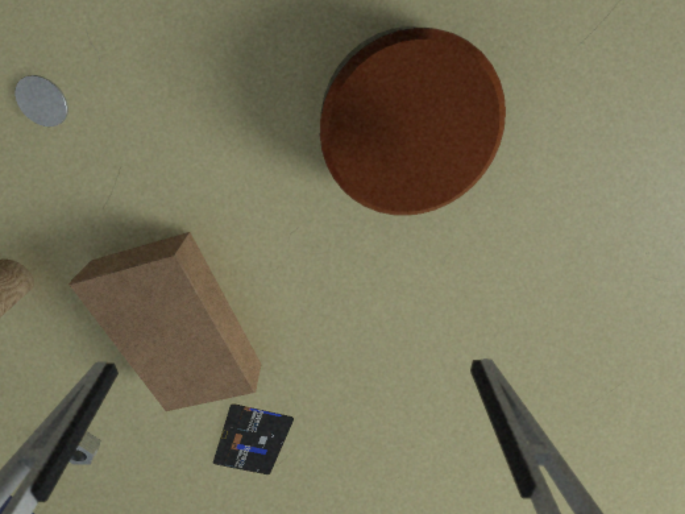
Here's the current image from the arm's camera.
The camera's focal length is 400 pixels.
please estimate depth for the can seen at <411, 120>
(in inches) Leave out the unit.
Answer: 7.1
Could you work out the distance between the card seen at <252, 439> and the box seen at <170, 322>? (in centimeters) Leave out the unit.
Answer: 15.9
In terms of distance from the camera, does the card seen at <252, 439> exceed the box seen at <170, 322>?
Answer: yes
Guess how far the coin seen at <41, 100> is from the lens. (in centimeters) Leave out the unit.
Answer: 20.1
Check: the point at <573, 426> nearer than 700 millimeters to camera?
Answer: yes
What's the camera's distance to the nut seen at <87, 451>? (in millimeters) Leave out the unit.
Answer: 333
